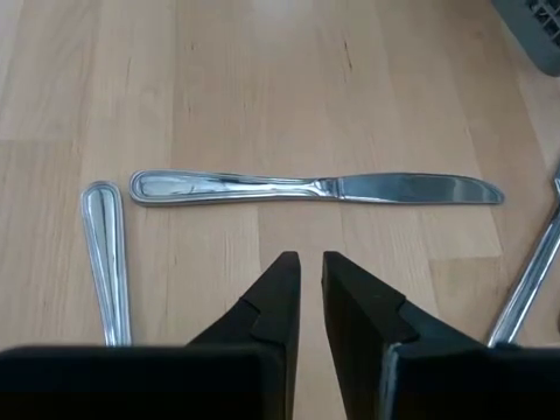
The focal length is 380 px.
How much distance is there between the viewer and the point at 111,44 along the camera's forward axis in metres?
0.23

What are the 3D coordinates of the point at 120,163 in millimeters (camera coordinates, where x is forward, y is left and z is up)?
(205, 87, 25)

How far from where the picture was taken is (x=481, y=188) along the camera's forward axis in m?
0.23

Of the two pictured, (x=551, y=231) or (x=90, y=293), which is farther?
(x=551, y=231)

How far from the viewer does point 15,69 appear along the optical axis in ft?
0.71

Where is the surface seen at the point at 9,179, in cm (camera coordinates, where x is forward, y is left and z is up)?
(19.4, 14.1, 1.6)

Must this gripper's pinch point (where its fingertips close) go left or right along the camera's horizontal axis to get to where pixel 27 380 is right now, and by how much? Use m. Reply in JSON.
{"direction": "left", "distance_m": 0.032}

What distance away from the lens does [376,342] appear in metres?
0.07

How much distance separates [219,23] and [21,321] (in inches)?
8.19

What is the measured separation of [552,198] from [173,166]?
0.23 m

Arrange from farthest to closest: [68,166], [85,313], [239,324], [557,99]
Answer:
[557,99] → [68,166] → [85,313] → [239,324]

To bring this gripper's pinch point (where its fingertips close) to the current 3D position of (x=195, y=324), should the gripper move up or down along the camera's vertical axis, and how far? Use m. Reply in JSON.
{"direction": "down", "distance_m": 0.037}

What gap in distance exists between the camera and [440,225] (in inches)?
8.62

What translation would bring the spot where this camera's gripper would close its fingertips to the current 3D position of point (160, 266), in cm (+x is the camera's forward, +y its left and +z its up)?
(8.0, 6.9, -1.0)

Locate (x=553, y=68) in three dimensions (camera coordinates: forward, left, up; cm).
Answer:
(26.9, -19.5, 10.1)

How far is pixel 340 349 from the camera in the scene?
0.09 m

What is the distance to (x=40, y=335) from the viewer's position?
6.71 inches

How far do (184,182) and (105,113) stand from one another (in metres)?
0.07

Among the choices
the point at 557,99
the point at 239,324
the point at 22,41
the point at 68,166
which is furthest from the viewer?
the point at 557,99

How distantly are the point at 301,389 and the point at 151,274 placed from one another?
9.1 centimetres

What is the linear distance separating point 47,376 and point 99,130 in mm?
204

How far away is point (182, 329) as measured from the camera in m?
0.18

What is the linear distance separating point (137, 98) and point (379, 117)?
14.9 cm

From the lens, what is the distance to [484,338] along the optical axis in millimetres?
199

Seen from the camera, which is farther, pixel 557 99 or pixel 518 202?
pixel 557 99

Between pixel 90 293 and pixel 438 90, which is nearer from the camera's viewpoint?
pixel 90 293

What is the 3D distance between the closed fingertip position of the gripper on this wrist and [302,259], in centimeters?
9.1
